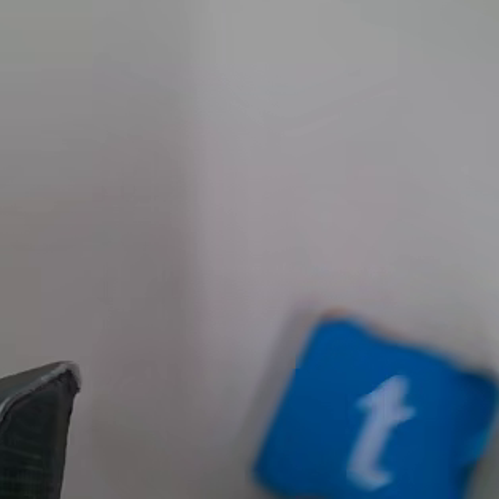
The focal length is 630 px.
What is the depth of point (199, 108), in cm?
14.1
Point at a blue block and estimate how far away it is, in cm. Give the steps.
Position in the image: (379, 434)
Endpoints: (285, 395), (469, 474)
Apparent size = sqrt((469 - 285)^2 + (474 - 395)^2) = 200 px
Actual size ≈ 3.4 cm
Distance from the camera = focal length * actual size / apparent size = 630 * 3.4 / 200 = 10.7 cm
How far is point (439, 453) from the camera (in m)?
0.105
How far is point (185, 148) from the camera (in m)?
0.137
